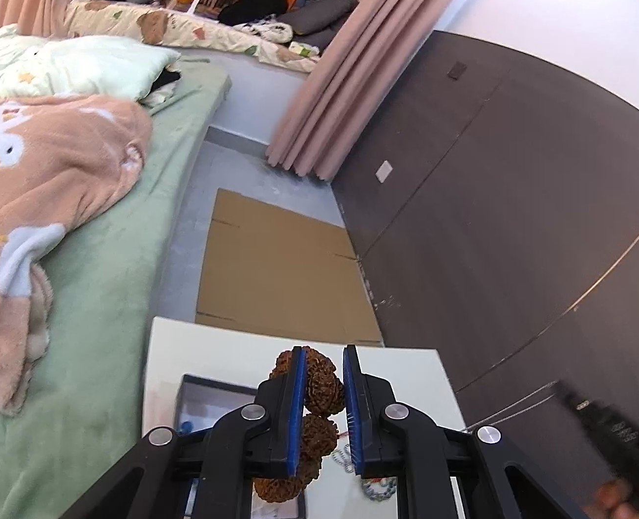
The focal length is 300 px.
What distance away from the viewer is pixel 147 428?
209 millimetres

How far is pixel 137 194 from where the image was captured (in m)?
0.415

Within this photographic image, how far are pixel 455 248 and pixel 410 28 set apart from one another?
3.881ft

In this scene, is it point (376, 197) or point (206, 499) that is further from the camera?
point (376, 197)

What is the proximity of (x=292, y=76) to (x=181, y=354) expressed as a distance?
1568mm

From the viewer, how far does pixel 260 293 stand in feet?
3.321

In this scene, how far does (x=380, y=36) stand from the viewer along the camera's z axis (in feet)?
3.845

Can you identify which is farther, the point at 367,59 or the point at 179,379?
the point at 367,59

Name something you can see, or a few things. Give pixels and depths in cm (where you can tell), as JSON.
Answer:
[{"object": "silvery chain", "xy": [373, 490]}, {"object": "white tabletop", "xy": [400, 372], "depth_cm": 42.0}]

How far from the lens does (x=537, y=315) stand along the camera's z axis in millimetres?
629

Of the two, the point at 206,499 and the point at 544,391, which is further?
the point at 544,391

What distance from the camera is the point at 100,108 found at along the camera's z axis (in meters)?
0.384

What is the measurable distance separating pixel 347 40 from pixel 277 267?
1.124 meters

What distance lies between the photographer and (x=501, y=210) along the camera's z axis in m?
0.806

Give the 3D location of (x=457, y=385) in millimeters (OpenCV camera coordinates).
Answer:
(415, 373, 786)

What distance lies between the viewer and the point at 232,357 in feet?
1.022

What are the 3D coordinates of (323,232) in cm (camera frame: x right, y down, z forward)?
(1.8, -13.3, 147.2)

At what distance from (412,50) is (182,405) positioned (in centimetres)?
172.7
